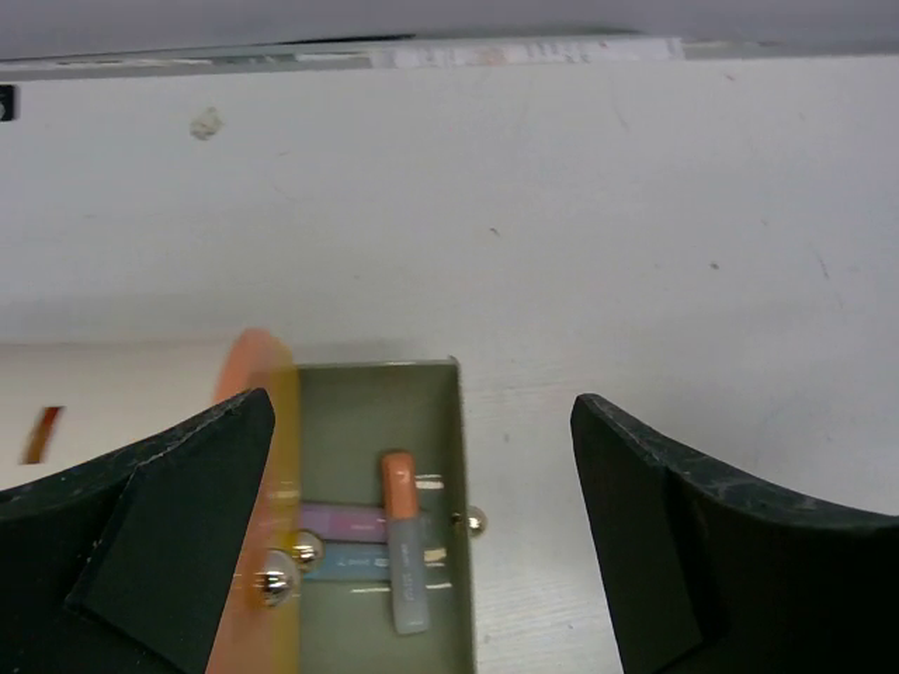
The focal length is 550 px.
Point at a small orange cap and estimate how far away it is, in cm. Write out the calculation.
Position in the image: (401, 497)
Edge pixels: (396, 451), (402, 518)
Apparent span = √((402 - 396)² + (518 - 451)²) = 67 px
Actual span ≈ 4.6 cm
Distance = focal length × actual span / apparent span = 550 × 4.6 / 67 = 37.8 cm
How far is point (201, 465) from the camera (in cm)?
10.9
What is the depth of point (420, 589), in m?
0.37
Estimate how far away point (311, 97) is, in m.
0.49
